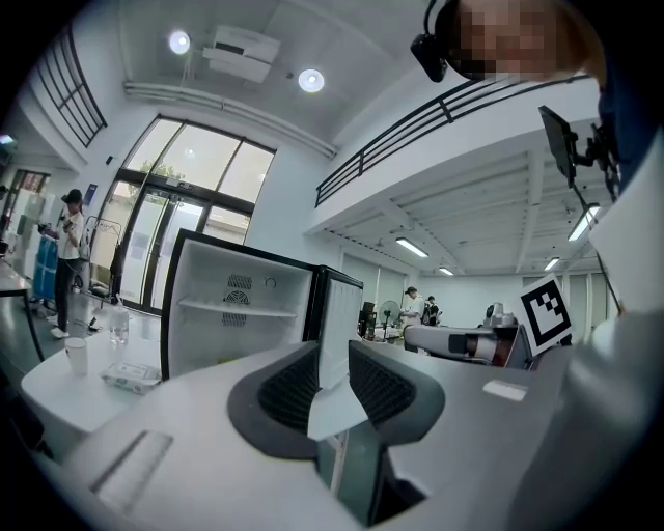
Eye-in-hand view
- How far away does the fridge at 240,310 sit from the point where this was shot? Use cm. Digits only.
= 40
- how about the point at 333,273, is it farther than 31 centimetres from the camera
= Yes
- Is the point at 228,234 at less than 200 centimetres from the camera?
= No
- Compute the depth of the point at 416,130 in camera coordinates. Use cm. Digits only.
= 149
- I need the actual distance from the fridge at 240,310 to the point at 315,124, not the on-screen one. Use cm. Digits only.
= 471
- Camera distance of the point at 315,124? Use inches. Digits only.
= 127
